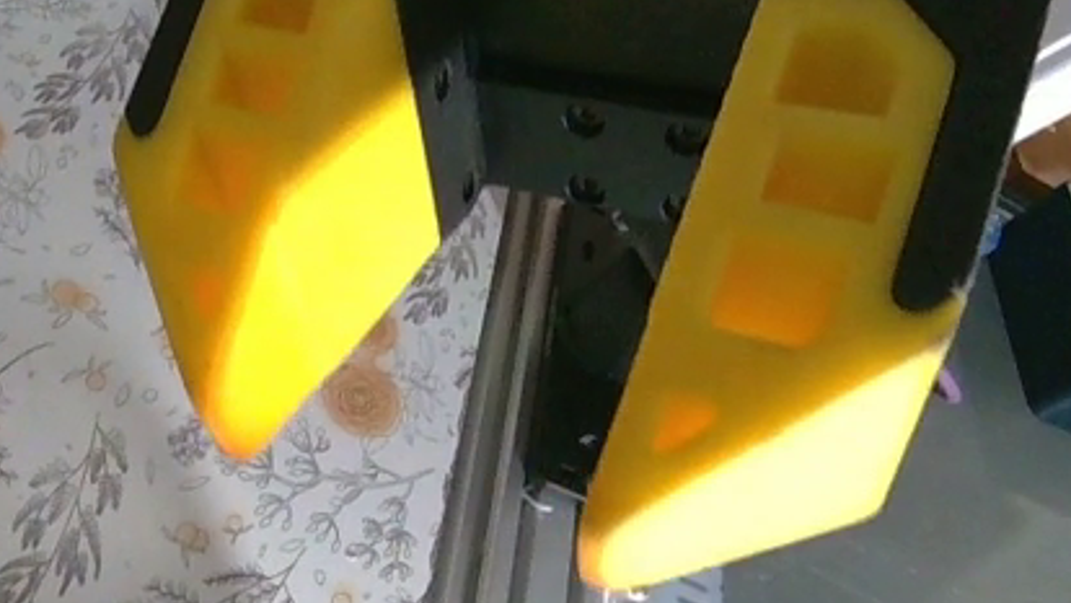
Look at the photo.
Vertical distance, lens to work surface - 381 millimeters.
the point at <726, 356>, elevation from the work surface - 322 millimeters.
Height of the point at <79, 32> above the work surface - 0 millimeters.
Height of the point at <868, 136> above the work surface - 337 millimeters.
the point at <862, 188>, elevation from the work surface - 334 millimeters.
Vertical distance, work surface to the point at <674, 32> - 311 millimeters.
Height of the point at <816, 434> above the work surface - 323 millimeters.
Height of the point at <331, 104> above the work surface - 302 millimeters.
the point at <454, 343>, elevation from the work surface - 0 millimeters.
